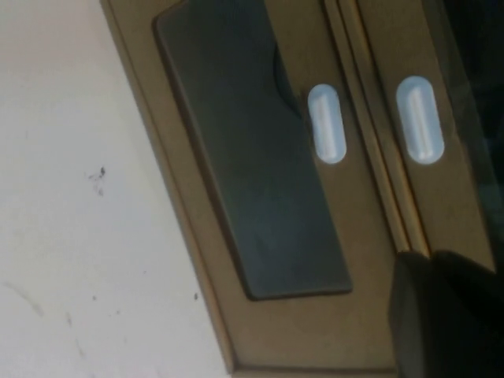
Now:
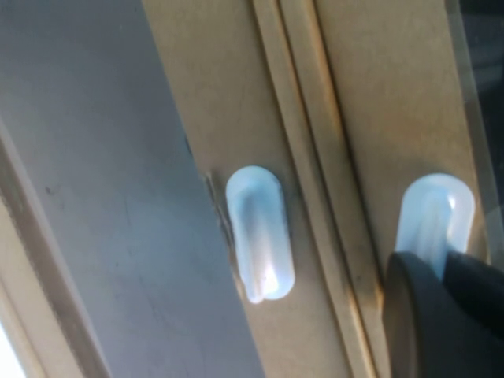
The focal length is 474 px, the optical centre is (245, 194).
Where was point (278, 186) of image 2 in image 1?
[335, 94]
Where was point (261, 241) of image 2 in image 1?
[327, 126]
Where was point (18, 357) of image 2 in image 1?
[181, 233]
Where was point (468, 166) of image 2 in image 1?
[433, 71]
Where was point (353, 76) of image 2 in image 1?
[371, 30]
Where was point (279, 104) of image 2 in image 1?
[334, 49]
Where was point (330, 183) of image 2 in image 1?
[363, 89]
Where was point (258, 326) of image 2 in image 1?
[327, 182]
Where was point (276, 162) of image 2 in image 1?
[334, 81]
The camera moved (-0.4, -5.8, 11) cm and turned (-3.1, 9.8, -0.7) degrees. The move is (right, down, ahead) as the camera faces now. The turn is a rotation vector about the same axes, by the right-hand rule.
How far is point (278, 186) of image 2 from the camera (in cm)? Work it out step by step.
Same point in image 1: (335, 94)
Lens distortion: small
Without the rotation = (335, 94) rotated by (3.1, -9.8, 0.7) degrees = (255, 69)
Shift in y = 69 − 186 = -117 px
Pixels from centre = 69 − 194 = -125 px
Depth = (focal length × move down − pixels from centre × move ahead) / shift = (474 × (-5.8) − (-125) × 11) / (-117) = (-2749.2 − (-1375)) / (-117) = -1374.2 / (-117) = 11.7 cm
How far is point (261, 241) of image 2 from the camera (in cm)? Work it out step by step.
Same point in image 1: (327, 126)
Lens distortion: small
Without the rotation = (327, 126) rotated by (3.1, -9.8, 0.7) degrees = (246, 101)
Shift in y = 101 − 241 = -140 px
Pixels from centre = 101 − 194 = -93 px
Depth = (focal length × move down − pixels from centre × move ahead) / shift = (474 × (-5.8) − (-93) × 11) / (-140) = (-2749.2 − (-1023)) / (-140) = -1726.2 / (-140) = 12.3 cm
